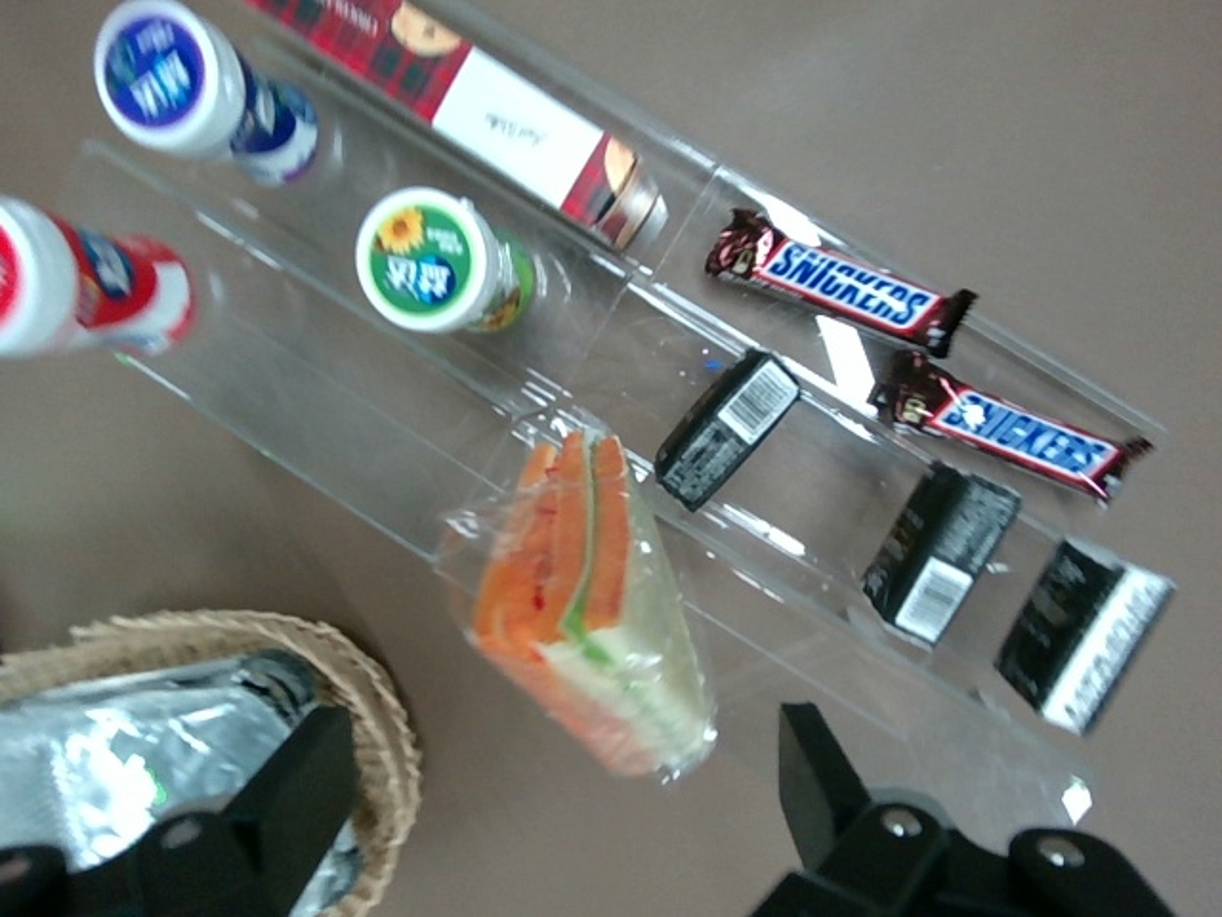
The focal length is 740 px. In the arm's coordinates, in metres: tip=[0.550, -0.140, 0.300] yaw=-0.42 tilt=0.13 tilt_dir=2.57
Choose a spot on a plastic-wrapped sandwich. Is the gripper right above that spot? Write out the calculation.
Plastic-wrapped sandwich: pixel (579, 606)
Going straight down, the gripper lands at: (609, 628)
Error right in the image ≈ -0.010 m
Error up in the image ≈ 0.004 m
Image right, in the arm's axes = (cos(yaw), sin(yaw)) = (cos(-0.42), sin(-0.42)) = (0.913, -0.408)
Image up, in the arm's axes = (-sin(yaw), cos(yaw)) = (0.408, 0.913)
Move = error right × image right + error up × image up = -0.010 × (0.913, -0.408) + 0.004 × (0.408, 0.913) = (-0.007, 0.008) m
Goal = tip + move = (0.550, -0.140) + (-0.007, 0.008) = (0.543, -0.132) m
Distance to move = √((-0.007)² + 0.008²) = 0.011 m
Lined up (within 0.02 m)? 0.011 < 0.02, so yes
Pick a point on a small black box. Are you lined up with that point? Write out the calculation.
Small black box: pixel (951, 524)
Going straight down, the gripper lands at: (609, 628)
Error right in the image ≈ 0.126 m
Error up in the image ≈ 0.007 m
Image right, in the arm's axes = (cos(yaw), sin(yaw)) = (cos(-0.42), sin(-0.42)) = (0.913, -0.408)
Image up, in the arm's axes = (-sin(yaw), cos(yaw)) = (0.408, 0.913)
Move = error right × image right + error up × image up = 0.126 × (0.913, -0.408) + 0.007 × (0.408, 0.913) = (0.118, -0.045) m
Goal = tip + move = (0.550, -0.140) + (0.118, -0.045) = (0.668, -0.185) m
Distance to move = √(0.118² + (-0.045)²) = 0.126 m
Lined up (within 0.02 m)? 0.126 ≥ 0.02, so no
